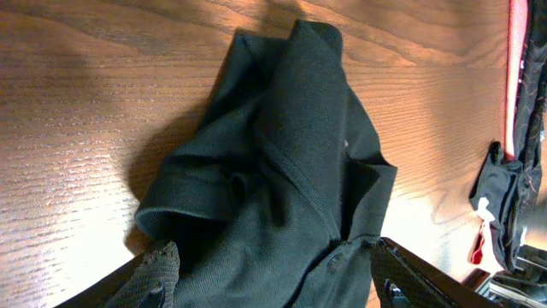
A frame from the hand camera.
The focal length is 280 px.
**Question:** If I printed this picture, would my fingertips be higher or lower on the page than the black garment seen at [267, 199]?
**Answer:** Lower.

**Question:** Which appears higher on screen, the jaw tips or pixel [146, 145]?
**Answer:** Pixel [146, 145].

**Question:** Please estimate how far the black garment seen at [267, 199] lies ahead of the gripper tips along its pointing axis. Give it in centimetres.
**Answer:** 5cm.

